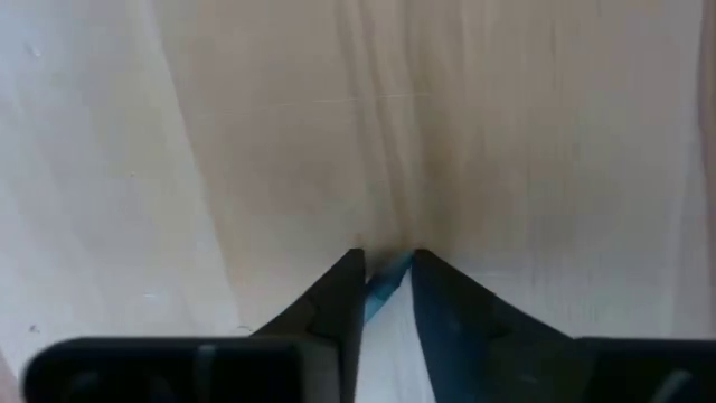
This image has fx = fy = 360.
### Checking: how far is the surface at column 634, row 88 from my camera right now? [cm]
It's roughly 8.2 cm from the lens.

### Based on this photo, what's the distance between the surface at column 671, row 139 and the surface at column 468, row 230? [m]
0.051 m

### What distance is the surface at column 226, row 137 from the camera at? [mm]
Estimated at 91 mm.

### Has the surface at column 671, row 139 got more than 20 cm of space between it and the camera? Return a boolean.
False

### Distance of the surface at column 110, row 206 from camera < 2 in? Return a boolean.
False

